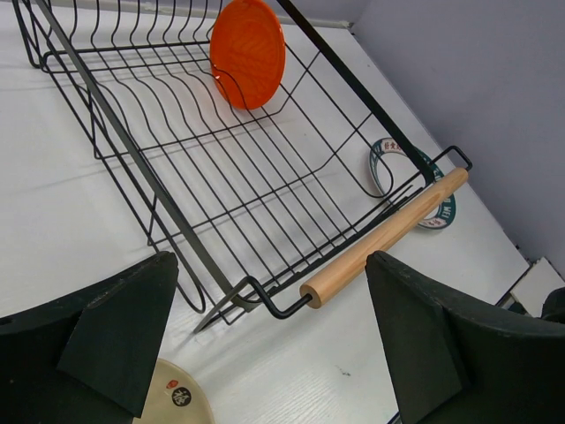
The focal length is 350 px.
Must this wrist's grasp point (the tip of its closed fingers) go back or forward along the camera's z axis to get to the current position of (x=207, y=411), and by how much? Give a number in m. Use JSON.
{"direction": "forward", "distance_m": 0.167}

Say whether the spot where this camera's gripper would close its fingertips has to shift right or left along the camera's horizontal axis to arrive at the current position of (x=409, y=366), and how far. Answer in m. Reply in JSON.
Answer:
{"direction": "right", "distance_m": 0.043}

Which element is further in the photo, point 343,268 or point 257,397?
point 257,397

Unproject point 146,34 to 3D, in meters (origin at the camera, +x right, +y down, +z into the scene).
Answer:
(-0.219, -0.288, 0.542)

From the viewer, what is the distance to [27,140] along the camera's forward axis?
0.375 metres

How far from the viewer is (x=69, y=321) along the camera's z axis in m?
0.076

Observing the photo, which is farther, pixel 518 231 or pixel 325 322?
pixel 518 231

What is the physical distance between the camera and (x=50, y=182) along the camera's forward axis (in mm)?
365

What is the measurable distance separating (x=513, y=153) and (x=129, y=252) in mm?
771

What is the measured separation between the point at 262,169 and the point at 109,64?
10.21 inches

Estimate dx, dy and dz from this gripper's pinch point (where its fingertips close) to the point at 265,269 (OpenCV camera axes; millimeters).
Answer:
(-19, 49, 279)

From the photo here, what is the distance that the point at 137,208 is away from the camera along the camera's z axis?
0.392m

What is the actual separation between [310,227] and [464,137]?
527mm

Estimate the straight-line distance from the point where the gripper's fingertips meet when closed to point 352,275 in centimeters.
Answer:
10.5

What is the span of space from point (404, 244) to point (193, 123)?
38.2 cm

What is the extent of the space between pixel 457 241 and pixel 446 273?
9.1 centimetres

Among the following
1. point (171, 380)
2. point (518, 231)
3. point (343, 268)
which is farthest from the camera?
point (518, 231)

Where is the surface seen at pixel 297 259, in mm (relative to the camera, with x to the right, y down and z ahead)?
(17, 56, 458)

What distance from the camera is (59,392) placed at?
0.072 meters

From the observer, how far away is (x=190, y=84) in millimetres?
532

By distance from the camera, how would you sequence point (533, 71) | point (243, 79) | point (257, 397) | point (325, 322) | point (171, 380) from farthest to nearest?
point (533, 71), point (243, 79), point (325, 322), point (257, 397), point (171, 380)

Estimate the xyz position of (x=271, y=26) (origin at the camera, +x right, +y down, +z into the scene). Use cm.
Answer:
(-1.8, -25.8, 46.4)

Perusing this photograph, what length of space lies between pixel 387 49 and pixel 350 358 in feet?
2.560

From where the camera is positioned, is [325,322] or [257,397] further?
[325,322]

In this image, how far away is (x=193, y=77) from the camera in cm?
54.3

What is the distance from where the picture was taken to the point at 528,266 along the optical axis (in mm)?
704

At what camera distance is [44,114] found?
39.9cm
